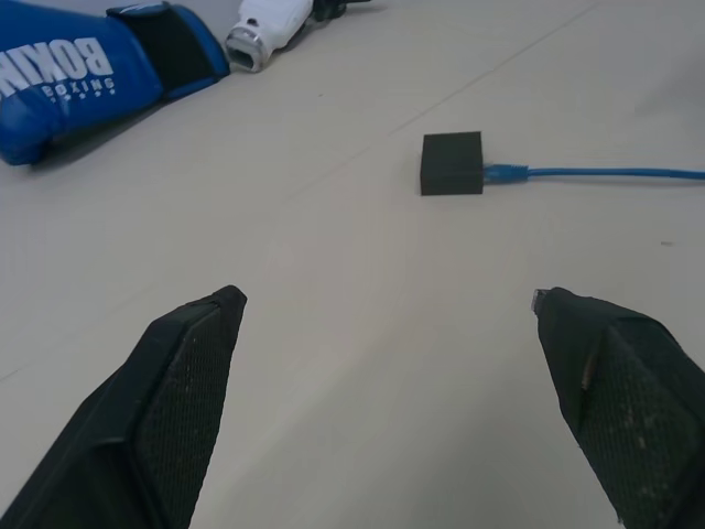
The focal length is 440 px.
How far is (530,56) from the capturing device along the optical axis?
44.8cm

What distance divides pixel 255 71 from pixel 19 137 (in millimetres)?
291

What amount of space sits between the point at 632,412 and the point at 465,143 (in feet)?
0.917

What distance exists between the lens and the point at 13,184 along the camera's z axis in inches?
18.78

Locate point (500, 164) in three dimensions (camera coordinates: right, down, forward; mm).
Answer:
(103, -71, 302)

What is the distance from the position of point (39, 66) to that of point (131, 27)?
0.144 m

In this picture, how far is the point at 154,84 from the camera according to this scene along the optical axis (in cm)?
55.9

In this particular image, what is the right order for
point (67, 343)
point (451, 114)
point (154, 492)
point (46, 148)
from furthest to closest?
point (46, 148)
point (451, 114)
point (67, 343)
point (154, 492)

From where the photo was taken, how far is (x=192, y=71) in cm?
58.3

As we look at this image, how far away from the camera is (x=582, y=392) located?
0.258ft

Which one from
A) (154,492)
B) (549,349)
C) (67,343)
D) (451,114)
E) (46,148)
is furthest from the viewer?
(46,148)

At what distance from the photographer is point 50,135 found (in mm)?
474

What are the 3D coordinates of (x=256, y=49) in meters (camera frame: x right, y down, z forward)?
(-0.131, -0.291, 0.575)

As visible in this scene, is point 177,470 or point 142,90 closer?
point 177,470

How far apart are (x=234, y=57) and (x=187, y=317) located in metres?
0.612

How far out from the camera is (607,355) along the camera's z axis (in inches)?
2.81

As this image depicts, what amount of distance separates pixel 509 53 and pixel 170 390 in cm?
51.0

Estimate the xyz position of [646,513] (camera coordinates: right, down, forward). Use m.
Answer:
(0.043, 0.036, 0.063)

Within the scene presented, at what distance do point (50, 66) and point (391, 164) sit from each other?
402 millimetres

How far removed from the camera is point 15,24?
17.66 inches

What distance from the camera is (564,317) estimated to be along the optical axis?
85mm

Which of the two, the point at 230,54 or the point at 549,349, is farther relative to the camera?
the point at 230,54

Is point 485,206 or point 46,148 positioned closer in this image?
point 485,206
